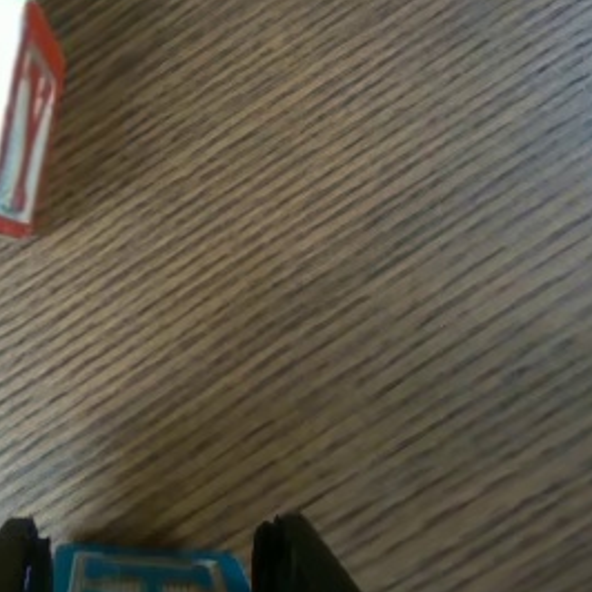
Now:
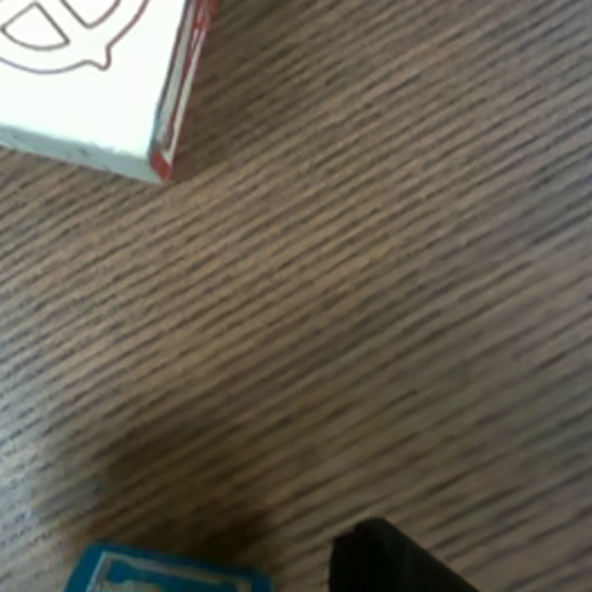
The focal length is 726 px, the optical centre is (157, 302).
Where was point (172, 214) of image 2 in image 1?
[36, 268]
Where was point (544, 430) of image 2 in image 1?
[389, 450]
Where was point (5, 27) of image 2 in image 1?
out of view
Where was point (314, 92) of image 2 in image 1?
[162, 149]
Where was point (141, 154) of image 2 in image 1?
out of view
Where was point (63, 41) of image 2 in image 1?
out of view
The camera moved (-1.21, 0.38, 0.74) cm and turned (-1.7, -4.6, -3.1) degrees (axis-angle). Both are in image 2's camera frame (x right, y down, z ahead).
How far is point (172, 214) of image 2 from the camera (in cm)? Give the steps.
Match in image 1: (36, 268)
Lens distortion: small
Without the rotation = (36, 268) rotated by (1.7, 4.6, 3.1) degrees = (98, 242)
Parallax in x = 98 - 172 = -74 px
Pixels from centre = 98 - 157 = -59 px
Depth = (focal length × move right - pixels from centre × move ahead) / parallax = (726 × (-1.21) - (-59) × 0.74) / (-74) = (-878.46 - (-43.66)) / (-74) = -834.8 / (-74) = 11.3 cm
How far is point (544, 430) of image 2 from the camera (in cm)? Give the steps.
Match in image 1: (389, 450)
Lens distortion: small
Without the rotation = (389, 450) rotated by (1.7, 4.6, 3.1) degrees = (445, 446)
Parallax in x = 445 - 544 = -99 px
Pixels from centre = 445 - 157 = 288 px
Depth = (focal length × move right - pixels from centre × move ahead) / parallax = (726 × (-1.21) - 288 × 0.74) / (-99) = (-878.46 - 213.12) / (-99) = -1091.58 / (-99) = 11.0 cm
